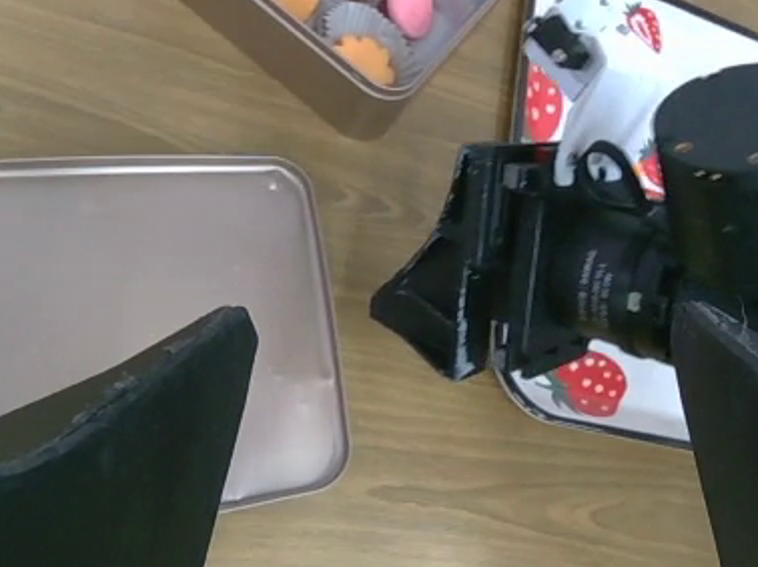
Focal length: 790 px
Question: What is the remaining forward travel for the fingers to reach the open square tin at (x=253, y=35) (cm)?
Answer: 29.5 cm.

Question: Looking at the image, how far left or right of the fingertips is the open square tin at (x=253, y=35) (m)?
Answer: Best guess: 0.123 m to the left.

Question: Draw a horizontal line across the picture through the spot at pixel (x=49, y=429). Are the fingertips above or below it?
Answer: The fingertips appear above the spot at pixel (x=49, y=429) in the picture.

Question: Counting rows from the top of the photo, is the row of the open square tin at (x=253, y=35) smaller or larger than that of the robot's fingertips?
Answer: The row number is smaller for the open square tin at (x=253, y=35).

